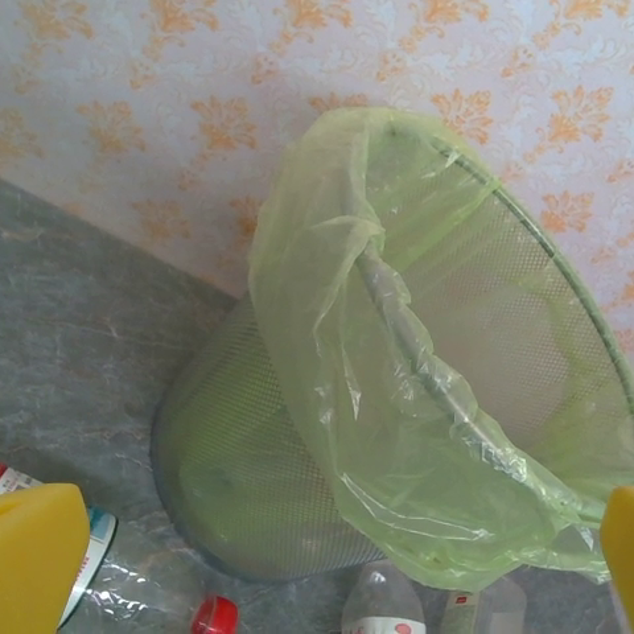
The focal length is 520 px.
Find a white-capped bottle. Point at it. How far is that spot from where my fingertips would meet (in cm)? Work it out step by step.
Where the fingertips would meet: pixel (343, 510), depth ≈ 9.4 cm
White-capped bottle: pixel (383, 604), depth ≈ 40.5 cm
Forward = object depth - fingertip depth = 40.5 - 9.4 = 31.1 cm
Right of the fingertips ≈ 3.5 cm
Down from the fingertips ≈ 19.0 cm
Total distance = √(forward² + right² + down²) = √(31.1² + 3.5² + 19.0²) = 36.6 cm
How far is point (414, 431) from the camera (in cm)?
21.4
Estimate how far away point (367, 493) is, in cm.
24.8
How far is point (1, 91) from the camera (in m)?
0.409
